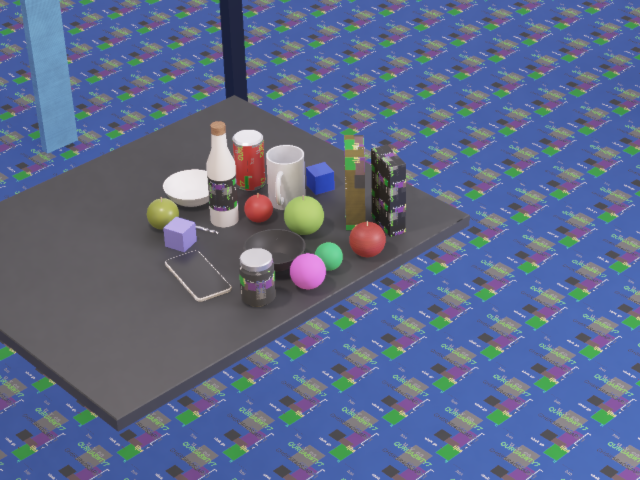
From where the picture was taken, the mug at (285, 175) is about 3.15 m away.
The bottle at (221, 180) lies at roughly 3.08 m from the camera.
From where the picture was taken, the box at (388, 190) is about 3.04 m away.
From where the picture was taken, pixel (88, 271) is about 3.02 m away.
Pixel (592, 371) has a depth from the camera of 4.02 m.
